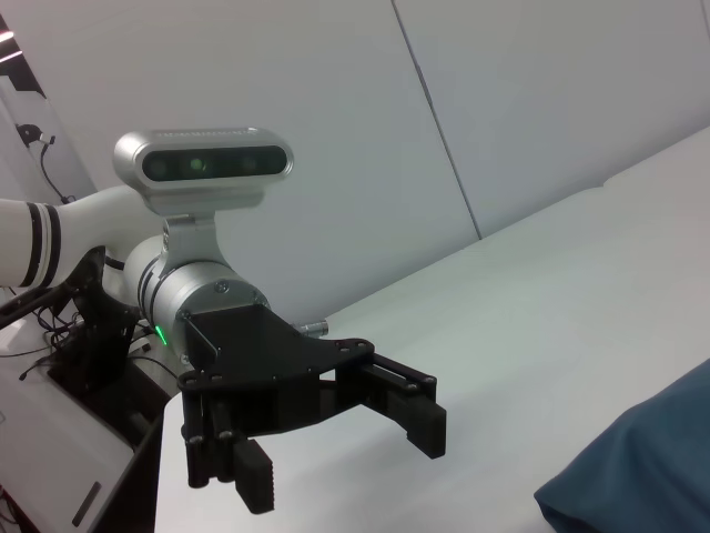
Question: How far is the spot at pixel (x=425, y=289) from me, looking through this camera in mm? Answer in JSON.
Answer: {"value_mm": 774}

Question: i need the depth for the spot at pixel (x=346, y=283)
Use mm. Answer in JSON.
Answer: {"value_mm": 849}

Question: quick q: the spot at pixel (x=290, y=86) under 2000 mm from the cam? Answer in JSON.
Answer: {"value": true}

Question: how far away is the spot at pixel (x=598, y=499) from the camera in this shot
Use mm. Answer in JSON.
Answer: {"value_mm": 330}

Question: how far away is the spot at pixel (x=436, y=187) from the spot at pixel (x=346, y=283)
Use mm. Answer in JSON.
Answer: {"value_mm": 168}

